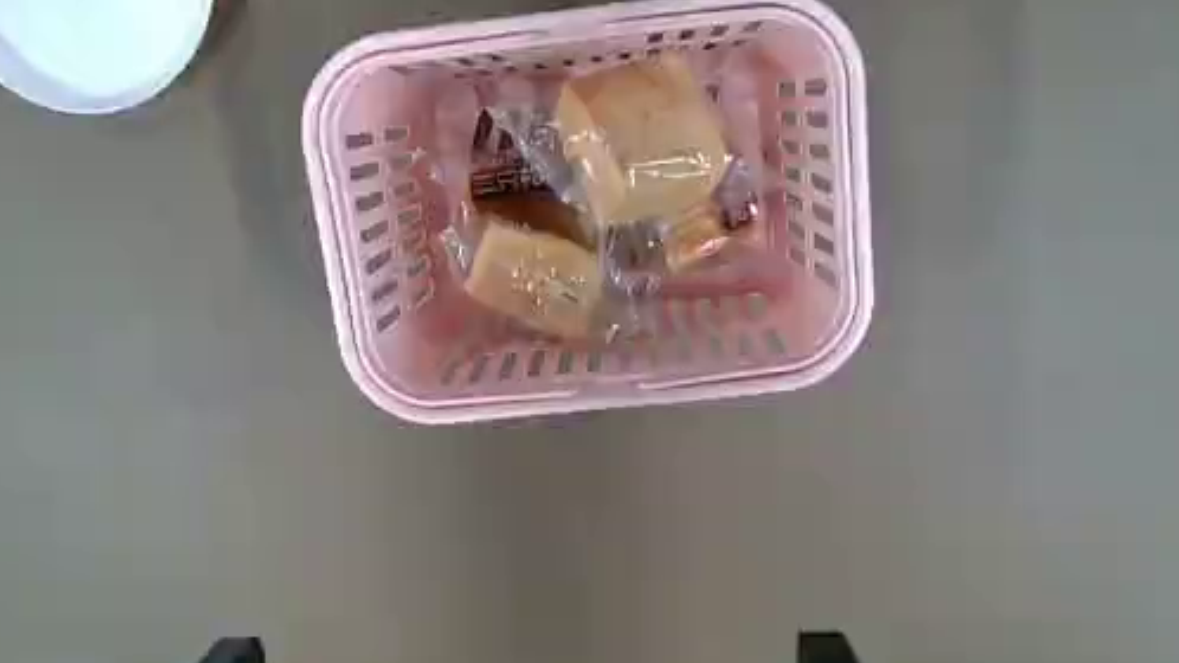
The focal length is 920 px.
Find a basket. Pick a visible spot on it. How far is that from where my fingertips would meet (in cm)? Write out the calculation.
Where the fingertips would meet: at (540, 640), depth ≈ 15.6 cm
Basket: at (588, 391), depth ≈ 47.8 cm
Forward = object depth − fingertip depth = 47.8 − 15.6 = 32.2 cm
Right of the fingertips ≈ 0.8 cm
Down from the fingertips ≈ -1.7 cm
Total distance = √(forward² + right² + down²) = √(32.2² + 0.8² + (-1.7)²) = 32.3 cm
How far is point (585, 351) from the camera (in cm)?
54.0
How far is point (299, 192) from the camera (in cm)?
61.7
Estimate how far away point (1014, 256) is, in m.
0.598
